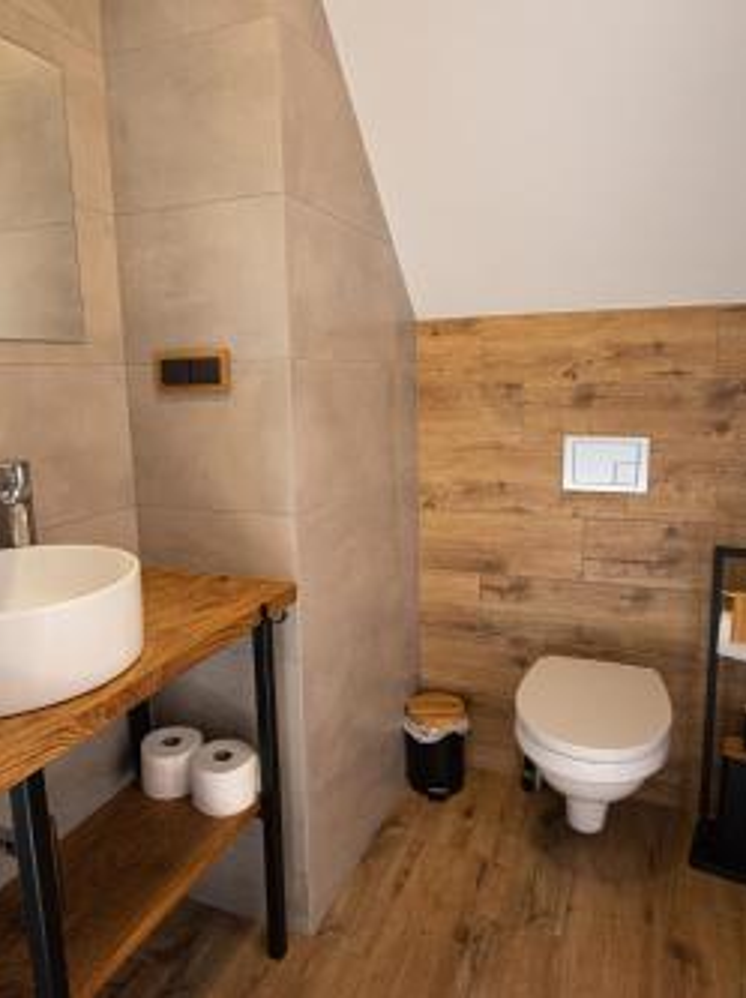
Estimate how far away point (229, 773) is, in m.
1.50
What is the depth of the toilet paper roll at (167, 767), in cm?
158.0
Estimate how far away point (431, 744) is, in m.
2.19
